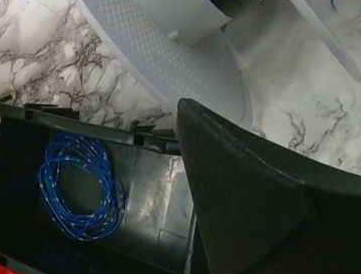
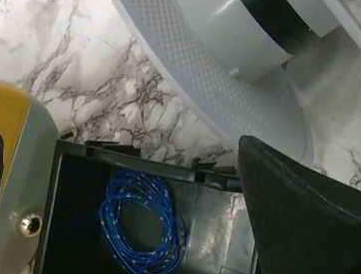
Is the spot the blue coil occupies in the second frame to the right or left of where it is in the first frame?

right

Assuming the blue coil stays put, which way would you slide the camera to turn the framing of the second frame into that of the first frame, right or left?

right

